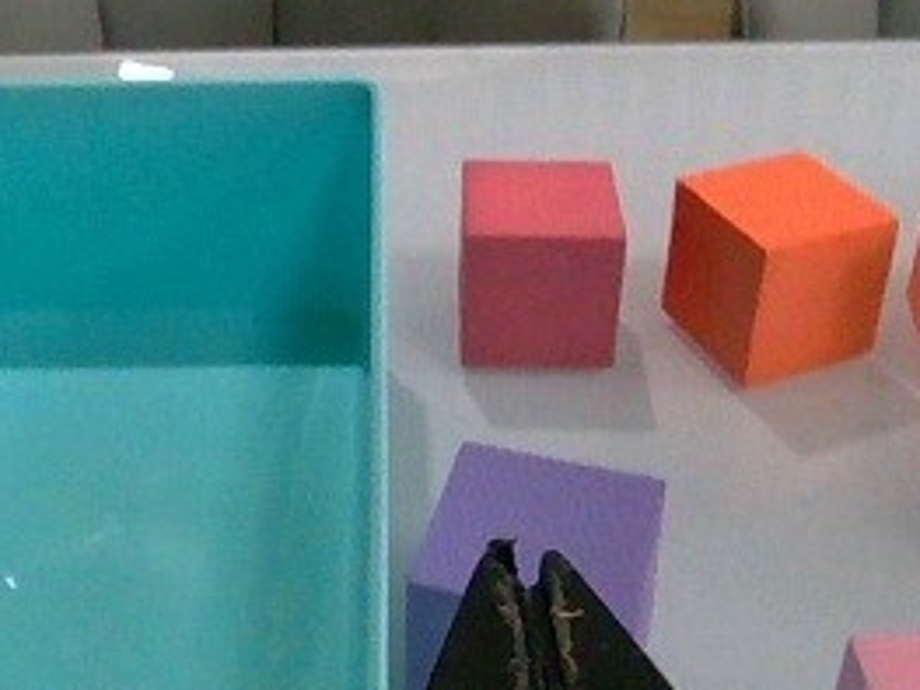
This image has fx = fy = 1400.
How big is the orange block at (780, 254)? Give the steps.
Physical size ≈ 8.7 cm
Edges: (765, 378), (793, 156)
Size in the image = √((793 − 765)² + (378 − 156)²) = 224 px
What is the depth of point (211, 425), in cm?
50.5
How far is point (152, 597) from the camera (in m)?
0.43
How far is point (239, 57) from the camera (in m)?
0.81
